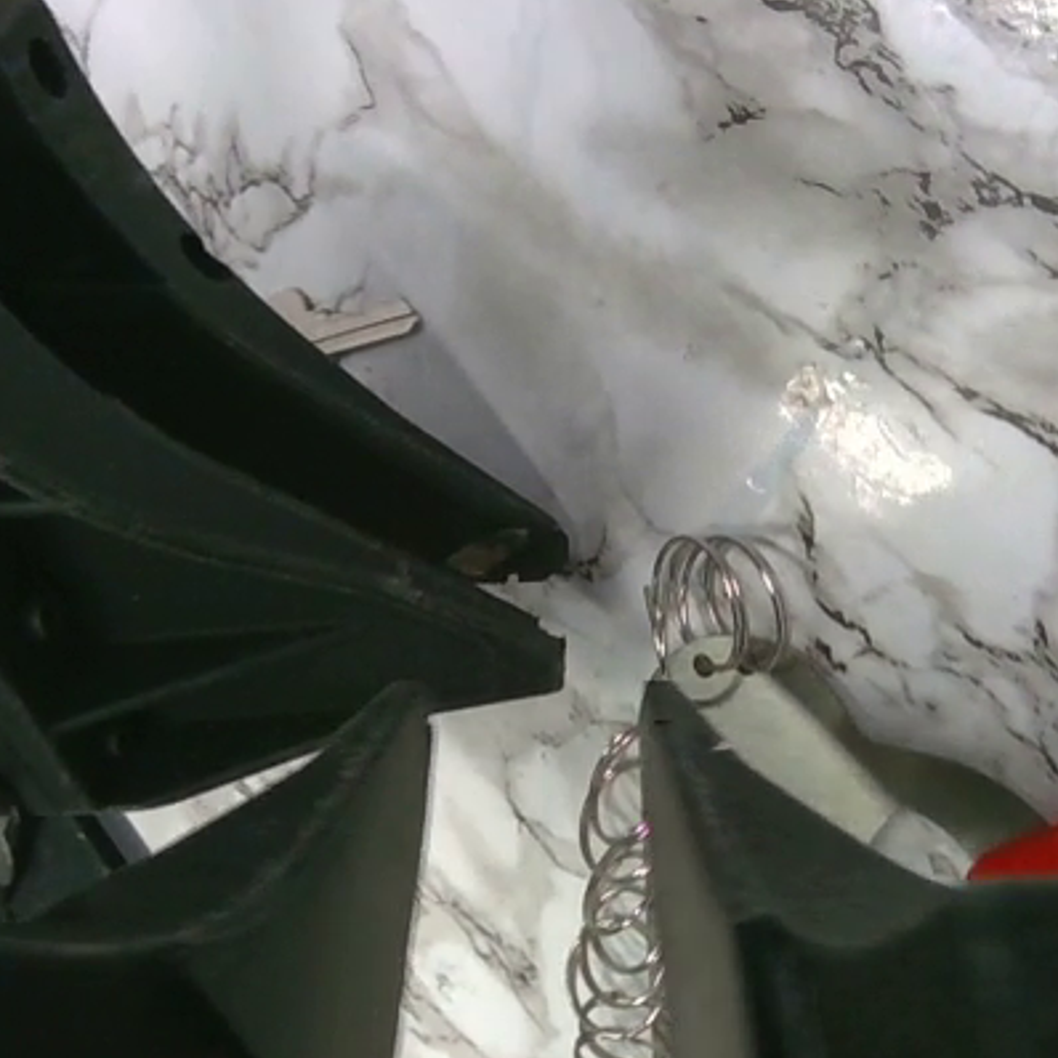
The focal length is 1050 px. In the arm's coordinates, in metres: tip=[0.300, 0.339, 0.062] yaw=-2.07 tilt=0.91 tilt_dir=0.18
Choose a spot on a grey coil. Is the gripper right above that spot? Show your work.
Grey coil: pixel (703, 594)
Where the gripper would land: (703, 633)
Error right in the image ≈ 0.000 m
Error up in the image ≈ 0.007 m
Image right, in the arm's axes = (cos(yaw), sin(yaw)) = (cos(-2.07), sin(-2.07)) = (-0.479, -0.878)
Image up, in the arm's axes = (-sin(yaw), cos(yaw)) = (0.878, -0.479)
Move = error right × image right + error up × image up = 0.000 × (-0.479, -0.878) + 0.007 × (0.878, -0.479) = (0.006, -0.003) m
Target = tip + move = (0.300, 0.339) + (0.006, -0.003) = (0.306, 0.336) m
Distance to move = √(0.006² + (-0.003)²) = 0.007 m
Lined up (within 0.02 m)? 0.007 < 0.02, so yes
